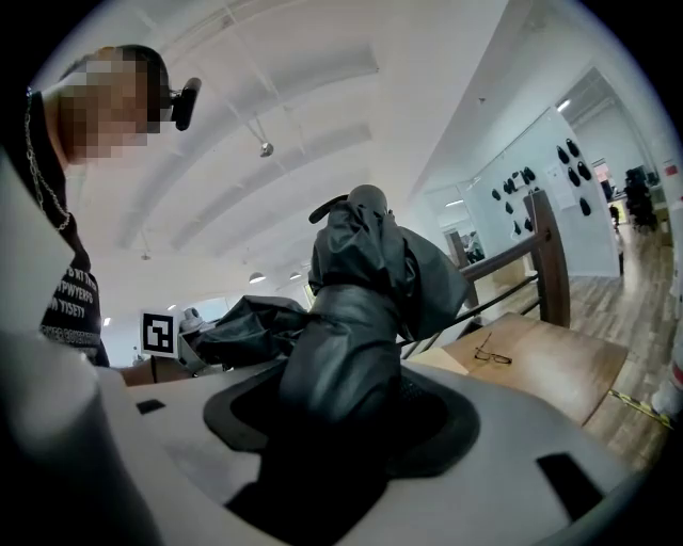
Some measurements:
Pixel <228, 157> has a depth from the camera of 70.4 in.
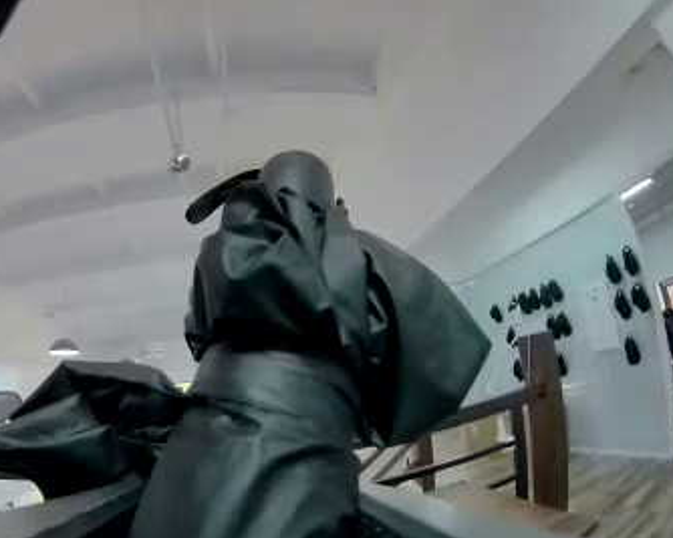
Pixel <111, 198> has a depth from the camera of 109.4 in.
